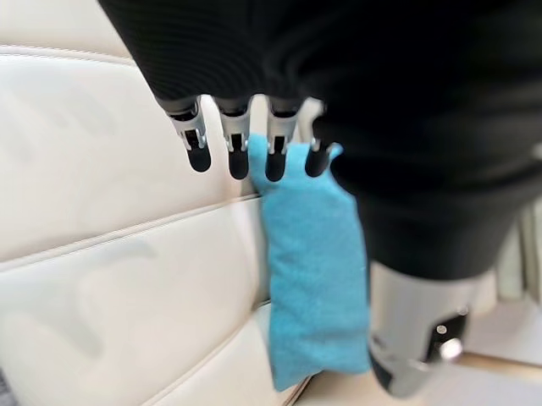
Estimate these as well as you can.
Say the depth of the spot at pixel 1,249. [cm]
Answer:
About 22.2 centimetres.
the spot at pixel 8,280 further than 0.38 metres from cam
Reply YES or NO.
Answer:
NO
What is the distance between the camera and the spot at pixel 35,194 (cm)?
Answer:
The camera is 23.6 centimetres from the spot at pixel 35,194.
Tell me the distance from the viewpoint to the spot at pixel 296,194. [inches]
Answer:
The depth is 15.1 inches.
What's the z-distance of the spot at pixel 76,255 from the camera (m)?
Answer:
Around 0.255 metres.
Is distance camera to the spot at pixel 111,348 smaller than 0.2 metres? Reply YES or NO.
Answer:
NO
